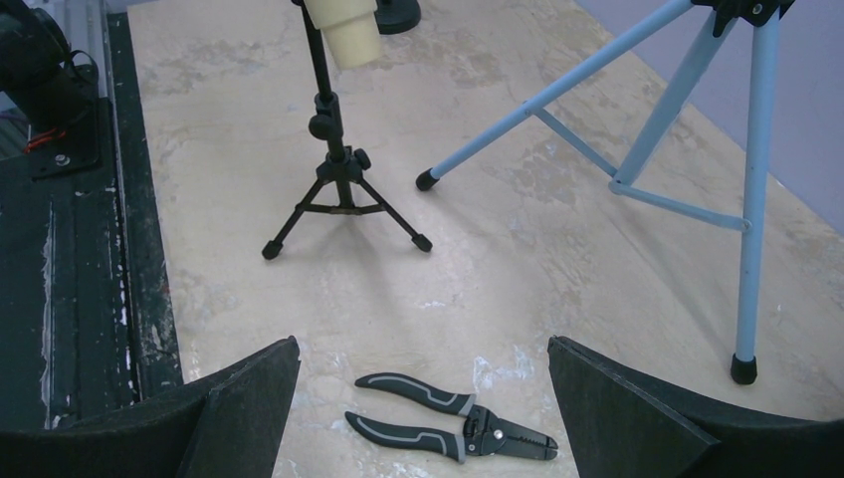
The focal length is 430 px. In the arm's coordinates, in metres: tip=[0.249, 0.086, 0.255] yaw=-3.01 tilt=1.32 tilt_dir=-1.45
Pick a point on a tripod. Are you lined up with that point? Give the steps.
Tripod: at (343, 166)
Where the gripper would land if it went straight down: (413, 456)
Gap right in the picture ≈ -0.068 m
Gap up in the picture ≈ 0.229 m
Picture right, in the arm's axes = (cos(yaw), sin(yaw)) = (cos(-3.01), sin(-3.01)) = (-0.991, -0.131)
Picture up, in the arm's axes = (-sin(yaw), cos(yaw)) = (0.131, -0.991)
Move = gap right × picture right + gap up × picture up = -0.068 × (-0.991, -0.131) + 0.229 × (0.131, -0.991) = (0.097, -0.218) m
New position = tip + move = (0.249, 0.086) + (0.097, -0.218) = (0.346, -0.132) m
Length of the move = √(0.097² + (-0.218)²) = 0.239 m
Lined up (within 0.02 m)? 0.239 ≥ 0.02, so no
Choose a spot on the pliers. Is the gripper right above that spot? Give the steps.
Pliers: at (494, 435)
Where the gripper would land if it went straight down: (413, 456)
Gap right in the picture ≈ 0.066 m
Gap up in the picture ≈ 0.014 m
Picture right, in the arm's axes = (cos(yaw), sin(yaw)) = (cos(-3.01), sin(-3.01)) = (-0.991, -0.131)
Picture up, in the arm's axes = (-sin(yaw), cos(yaw)) = (0.131, -0.991)
Move = gap right × picture right + gap up × picture up = 0.066 × (-0.991, -0.131) + 0.014 × (0.131, -0.991) = (-0.064, -0.023) m
New position = tip + move = (0.249, 0.086) + (-0.064, -0.023) = (0.185, 0.063) m
Length of the move = √((-0.064)² + (-0.023)²) = 0.068 m
Lined up (within 0.02 m)? 0.068 ≥ 0.02, so no
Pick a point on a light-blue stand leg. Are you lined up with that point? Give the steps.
Light-blue stand leg: at (765, 34)
Where the gripper would land if it went straight down: (413, 456)
Gap right in the picture ≈ 0.228 m
Gap up in the picture ≈ 0.219 m
Picture right, in the arm's axes = (cos(yaw), sin(yaw)) = (cos(-3.01), sin(-3.01)) = (-0.991, -0.131)
Picture up, in the arm's axes = (-sin(yaw), cos(yaw)) = (0.131, -0.991)
Move = gap right × picture right + gap up × picture up = 0.228 × (-0.991, -0.131) + 0.219 × (0.131, -0.991) = (-0.197, -0.247) m
New position = tip + move = (0.249, 0.086) + (-0.197, -0.247) = (0.052, -0.161) m
Length of the move = √((-0.197)² + (-0.247)²) = 0.316 m
Lined up (within 0.02 m)? 0.316 ≥ 0.02, so no
